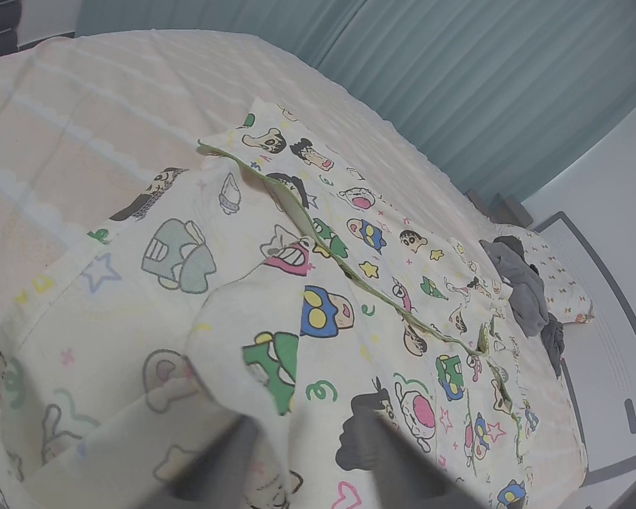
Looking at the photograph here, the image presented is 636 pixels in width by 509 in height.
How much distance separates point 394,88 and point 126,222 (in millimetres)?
1522

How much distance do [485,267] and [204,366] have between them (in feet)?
2.337

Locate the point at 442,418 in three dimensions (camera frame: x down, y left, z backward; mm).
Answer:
(140, -112, -173)

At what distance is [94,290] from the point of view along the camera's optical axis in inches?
3.77

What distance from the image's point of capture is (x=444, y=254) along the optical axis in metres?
0.366

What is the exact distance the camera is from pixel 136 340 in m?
0.096

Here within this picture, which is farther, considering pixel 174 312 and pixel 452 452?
pixel 452 452

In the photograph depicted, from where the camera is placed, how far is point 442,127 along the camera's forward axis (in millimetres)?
1334

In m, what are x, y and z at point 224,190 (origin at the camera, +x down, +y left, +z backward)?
(-0.049, 0.068, -0.174)

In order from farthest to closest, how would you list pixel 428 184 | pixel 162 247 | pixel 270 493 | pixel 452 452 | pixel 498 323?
pixel 428 184 > pixel 498 323 > pixel 452 452 > pixel 162 247 > pixel 270 493

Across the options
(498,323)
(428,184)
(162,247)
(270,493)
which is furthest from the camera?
(428,184)

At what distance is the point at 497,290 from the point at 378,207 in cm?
29.6

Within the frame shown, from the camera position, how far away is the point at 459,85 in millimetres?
1144

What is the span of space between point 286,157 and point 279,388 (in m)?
0.216

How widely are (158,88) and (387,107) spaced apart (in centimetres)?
136.3

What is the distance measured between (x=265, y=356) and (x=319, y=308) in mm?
55

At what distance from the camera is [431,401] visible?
17.5cm

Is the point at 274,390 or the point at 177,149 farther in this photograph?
the point at 177,149

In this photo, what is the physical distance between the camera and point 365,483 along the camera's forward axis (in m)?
0.108

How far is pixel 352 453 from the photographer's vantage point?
0.382 feet

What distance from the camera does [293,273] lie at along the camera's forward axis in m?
0.167

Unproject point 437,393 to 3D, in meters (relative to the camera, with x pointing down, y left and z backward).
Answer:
(0.122, -0.109, -0.186)
